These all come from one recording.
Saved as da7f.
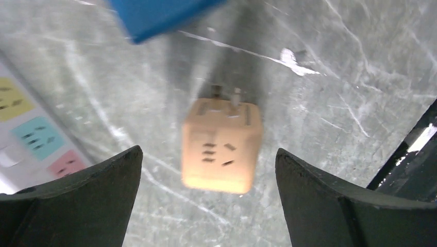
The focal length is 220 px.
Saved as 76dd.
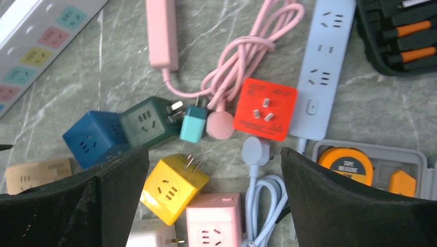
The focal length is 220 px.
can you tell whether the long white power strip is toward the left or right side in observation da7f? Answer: left
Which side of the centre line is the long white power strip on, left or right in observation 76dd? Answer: right
